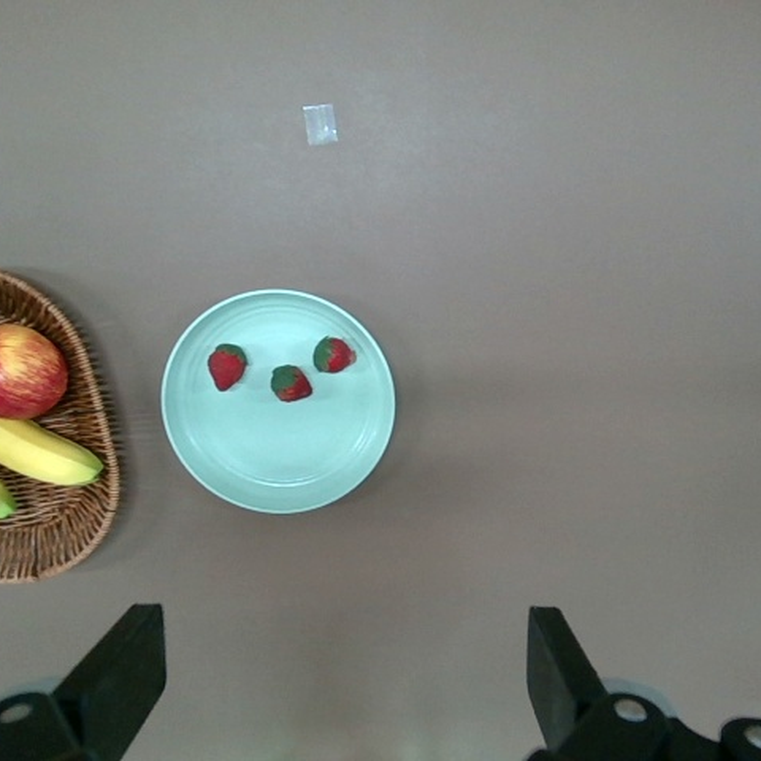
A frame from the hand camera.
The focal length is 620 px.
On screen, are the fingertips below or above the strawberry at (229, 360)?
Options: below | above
below
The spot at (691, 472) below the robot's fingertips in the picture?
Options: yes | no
no
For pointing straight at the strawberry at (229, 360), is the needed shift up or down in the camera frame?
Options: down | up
up
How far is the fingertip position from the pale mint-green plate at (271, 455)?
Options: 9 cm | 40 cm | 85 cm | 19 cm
40 cm
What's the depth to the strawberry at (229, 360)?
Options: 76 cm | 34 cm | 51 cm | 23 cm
51 cm
